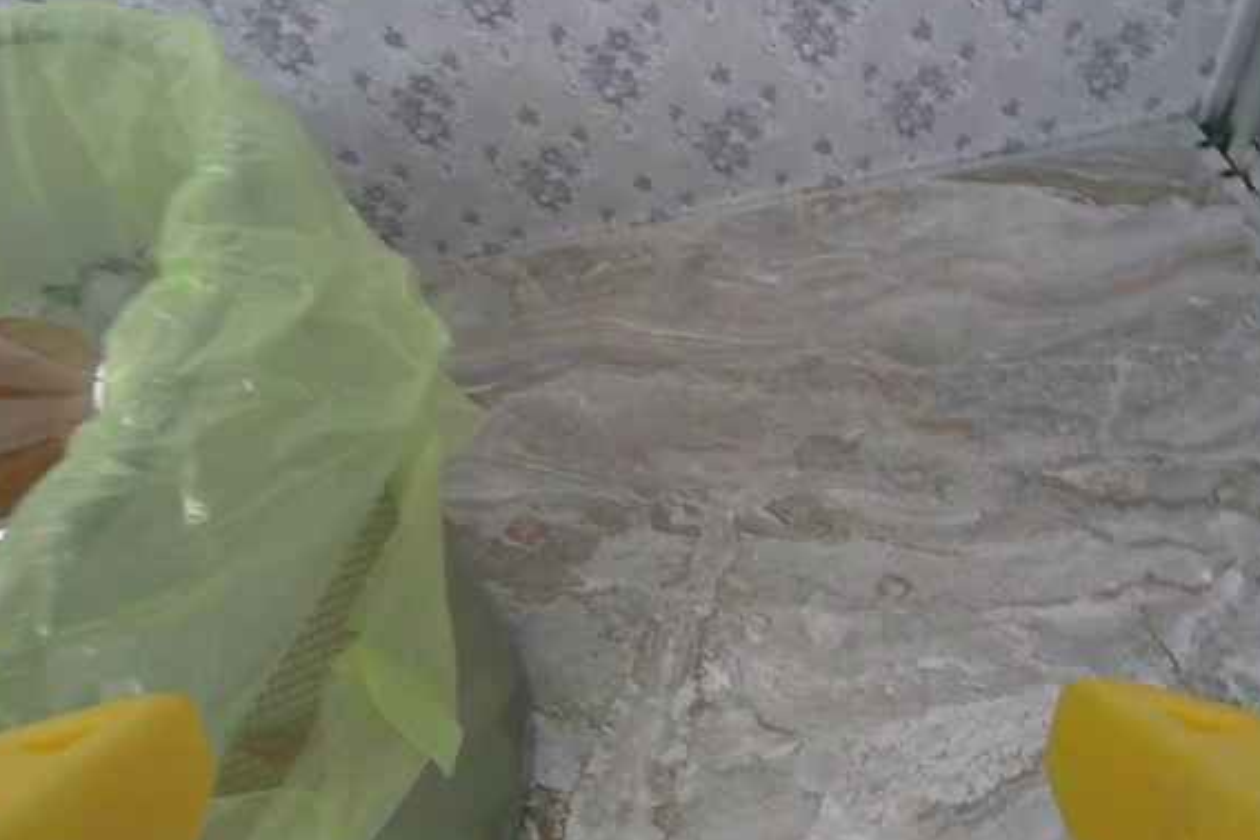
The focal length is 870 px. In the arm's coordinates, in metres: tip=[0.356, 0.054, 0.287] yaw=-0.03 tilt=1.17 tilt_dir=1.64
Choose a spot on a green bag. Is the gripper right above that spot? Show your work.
Green bag: at (78, 134)
Where the gripper would land: below the image
Offset right in the image ≈ -0.147 m
Offset up in the image ≈ 0.171 m
Image right, in the arm's axes = (cos(yaw), sin(yaw)) = (cos(-0.03), sin(-0.03)) = (1.000, -0.030)
Image up, in the arm's axes = (-sin(yaw), cos(yaw)) = (0.030, 1.000)
Move = offset right × image right + offset up × image up = -0.147 × (1.000, -0.030) + 0.171 × (0.030, 1.000) = (-0.142, 0.175) m
Goal = tip + move = (0.356, 0.054) + (-0.142, 0.175) = (0.214, 0.229) m
Distance to move = √((-0.142)² + 0.175²) = 0.225 m
Lined up (within 0.02 m)? 0.225 ≥ 0.02, so no
